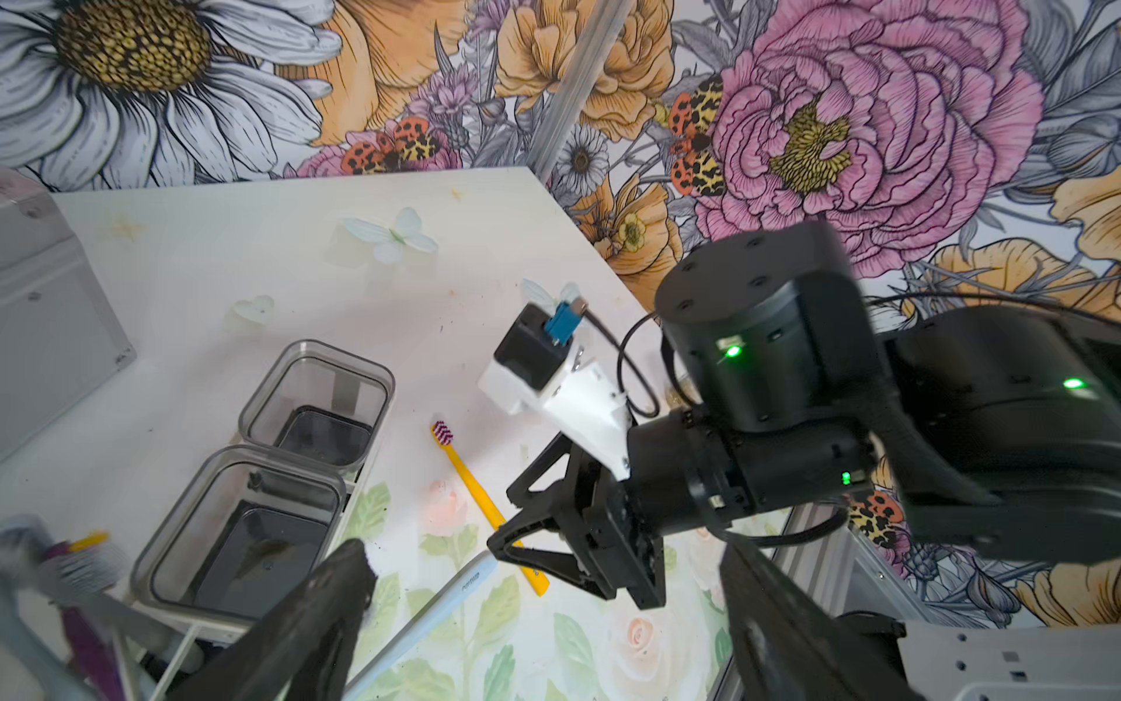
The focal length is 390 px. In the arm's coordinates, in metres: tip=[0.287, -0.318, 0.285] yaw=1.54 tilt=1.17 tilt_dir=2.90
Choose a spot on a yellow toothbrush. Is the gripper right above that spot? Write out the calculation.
Yellow toothbrush: at (441, 431)
Spot straight below the gripper: (387, 632)
Error right in the picture ≈ 0.014 m
Error up in the picture ≈ 0.153 m
Picture right, in the arm's axes = (cos(yaw), sin(yaw)) = (cos(1.54), sin(1.54)) = (0.031, 1.000)
Picture up, in the arm's axes = (-sin(yaw), cos(yaw)) = (-1.000, 0.031)
Move = error right × picture right + error up × picture up = 0.014 × (0.031, 1.000) + 0.153 × (-1.000, 0.031) = (-0.153, 0.019) m
Target = tip + move = (0.287, -0.318) + (-0.153, 0.019) = (0.134, -0.299) m
Distance to move = √((-0.153)² + 0.019²) = 0.154 m
Lined up (within 0.02 m)? 0.154 ≥ 0.02, so no
